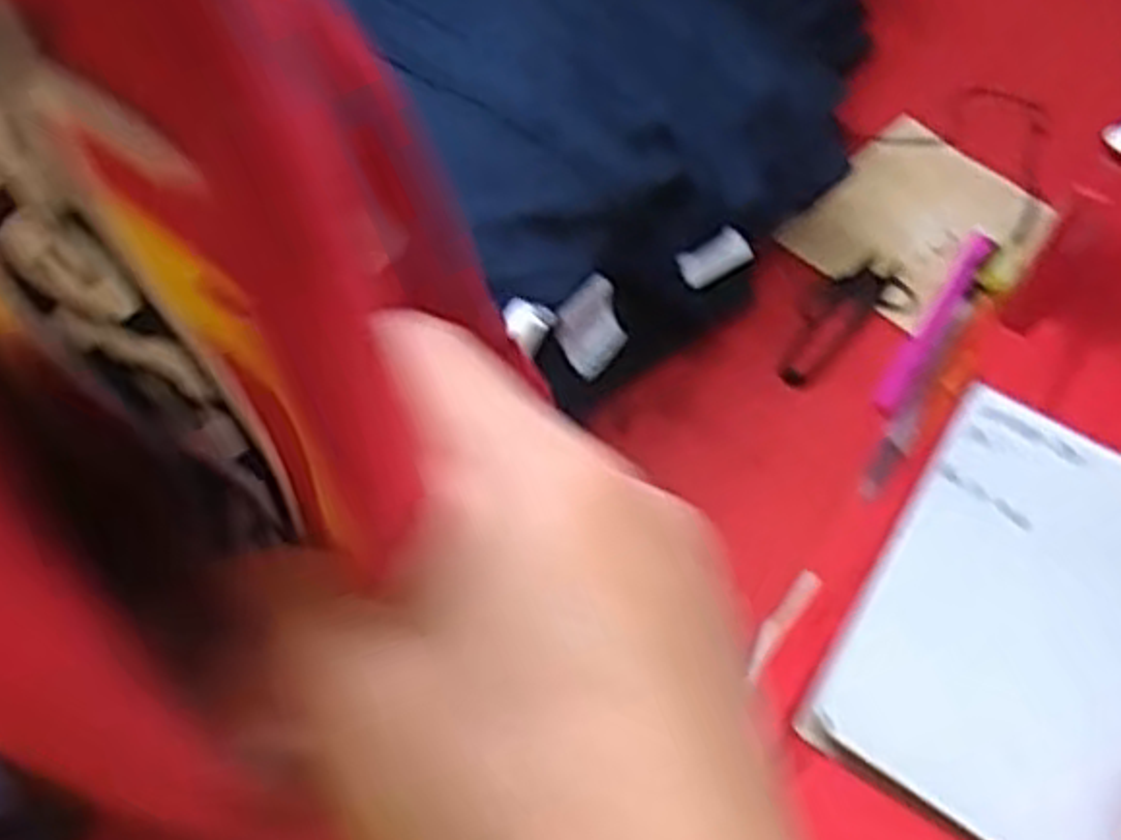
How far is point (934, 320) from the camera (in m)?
0.609
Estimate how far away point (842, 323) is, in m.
0.615
